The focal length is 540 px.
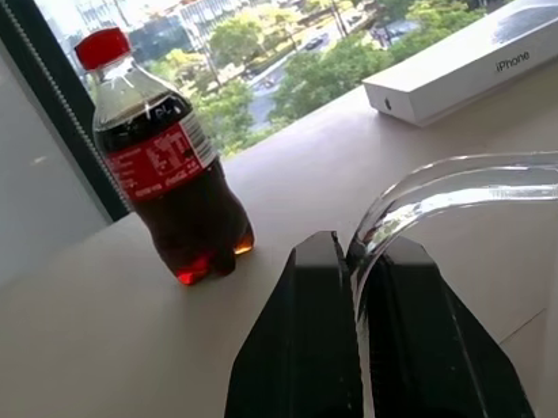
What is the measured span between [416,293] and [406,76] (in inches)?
16.74

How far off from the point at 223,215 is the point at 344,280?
264mm

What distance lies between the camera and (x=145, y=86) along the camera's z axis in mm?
311

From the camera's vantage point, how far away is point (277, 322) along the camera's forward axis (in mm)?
71

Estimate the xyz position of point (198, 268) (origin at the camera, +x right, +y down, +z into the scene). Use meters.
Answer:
(-0.049, 0.037, 0.338)

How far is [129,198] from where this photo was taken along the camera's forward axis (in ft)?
1.054

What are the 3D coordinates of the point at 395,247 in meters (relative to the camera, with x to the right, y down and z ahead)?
(0.019, 0.006, 0.085)

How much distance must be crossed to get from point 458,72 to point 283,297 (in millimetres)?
385

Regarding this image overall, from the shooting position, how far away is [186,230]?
1.074ft

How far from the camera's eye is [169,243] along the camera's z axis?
332 millimetres

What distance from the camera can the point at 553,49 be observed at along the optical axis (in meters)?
0.423

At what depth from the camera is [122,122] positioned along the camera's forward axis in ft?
0.989

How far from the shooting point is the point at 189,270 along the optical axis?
0.339 meters

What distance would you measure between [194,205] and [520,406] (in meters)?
0.274

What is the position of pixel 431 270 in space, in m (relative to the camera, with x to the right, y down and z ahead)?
(0.022, 0.009, 0.078)

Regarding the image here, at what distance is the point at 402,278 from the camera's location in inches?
3.02
